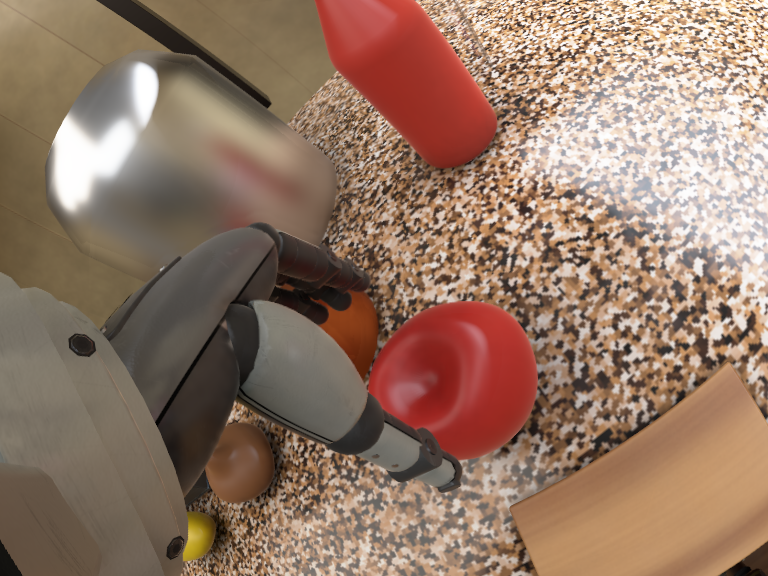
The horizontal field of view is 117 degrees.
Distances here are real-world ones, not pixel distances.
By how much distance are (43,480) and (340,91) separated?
2.051ft

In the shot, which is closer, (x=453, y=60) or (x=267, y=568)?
(x=453, y=60)

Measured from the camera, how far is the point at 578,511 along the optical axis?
15.9 centimetres

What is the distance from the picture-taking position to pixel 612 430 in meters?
0.17

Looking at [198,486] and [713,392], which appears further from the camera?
[198,486]

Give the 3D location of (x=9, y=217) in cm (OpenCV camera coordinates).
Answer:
(-137.4, -25.9, 87.1)

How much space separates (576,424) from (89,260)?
1599mm

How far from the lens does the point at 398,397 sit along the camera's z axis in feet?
0.59

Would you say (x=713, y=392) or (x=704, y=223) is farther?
(x=704, y=223)

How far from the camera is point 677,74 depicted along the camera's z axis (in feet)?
0.69

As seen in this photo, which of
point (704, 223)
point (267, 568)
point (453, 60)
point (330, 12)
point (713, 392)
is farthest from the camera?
point (267, 568)

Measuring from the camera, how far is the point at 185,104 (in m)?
0.28

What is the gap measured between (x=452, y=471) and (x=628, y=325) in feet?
0.49

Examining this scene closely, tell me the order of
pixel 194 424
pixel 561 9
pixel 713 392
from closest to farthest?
pixel 194 424
pixel 713 392
pixel 561 9

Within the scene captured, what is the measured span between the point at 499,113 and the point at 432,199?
0.11m

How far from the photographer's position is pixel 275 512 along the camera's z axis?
0.994 feet

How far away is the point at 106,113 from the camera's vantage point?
0.24 metres

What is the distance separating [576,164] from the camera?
25.0cm

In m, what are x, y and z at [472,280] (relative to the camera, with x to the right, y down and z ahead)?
(0.066, -0.006, 0.273)

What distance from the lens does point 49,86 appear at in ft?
2.32

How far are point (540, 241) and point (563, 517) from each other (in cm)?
18.1

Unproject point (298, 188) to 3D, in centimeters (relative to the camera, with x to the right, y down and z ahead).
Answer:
(-9.0, -10.5, 38.1)

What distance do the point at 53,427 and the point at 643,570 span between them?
0.23 m
